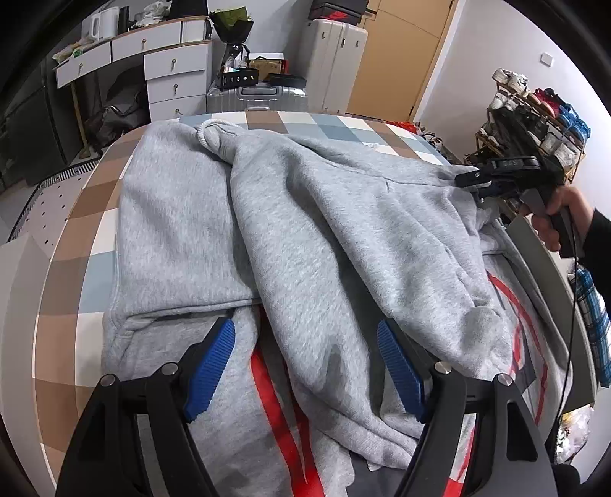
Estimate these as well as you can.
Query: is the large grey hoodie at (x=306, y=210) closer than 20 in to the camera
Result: yep
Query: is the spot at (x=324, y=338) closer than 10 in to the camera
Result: yep
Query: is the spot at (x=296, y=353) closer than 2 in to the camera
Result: nope
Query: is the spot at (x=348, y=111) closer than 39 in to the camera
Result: nope
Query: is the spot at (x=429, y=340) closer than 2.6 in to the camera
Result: nope
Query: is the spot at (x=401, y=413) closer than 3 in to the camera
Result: nope
